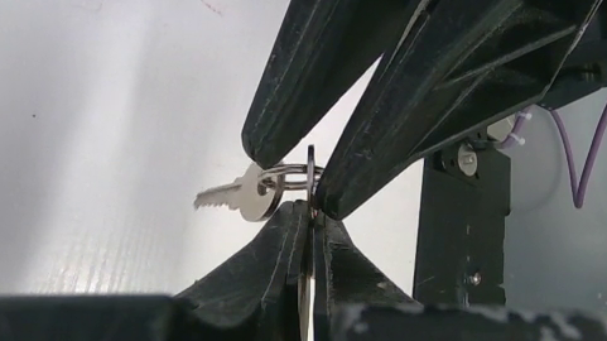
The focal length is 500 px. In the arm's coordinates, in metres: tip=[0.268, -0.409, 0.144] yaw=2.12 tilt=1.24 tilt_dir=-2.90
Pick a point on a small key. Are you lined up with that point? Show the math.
Small key: pixel (256, 198)
Where the gripper would land if lowered straight down: (143, 233)
Error right in the image ≈ -0.018 m (measured parallel to the ground, though from here the point appears right of the landing spot)
Error up in the image ≈ 0.003 m
Image right, in the arm's axes = (cos(yaw), sin(yaw)) = (cos(2.12), sin(2.12)) = (-0.522, 0.853)
Image up, in the arm's axes = (-sin(yaw), cos(yaw)) = (-0.853, -0.522)
Move = error right × image right + error up × image up = -0.018 × (-0.522, 0.853) + 0.003 × (-0.853, -0.522) = (0.007, -0.017) m
Target = tip + move = (0.268, -0.409) + (0.007, -0.017) = (0.275, -0.426) m
Distance to move = √(0.007² + (-0.017)²) = 0.018 m
Lined up (within 0.02 m)? 0.018 < 0.02, so yes
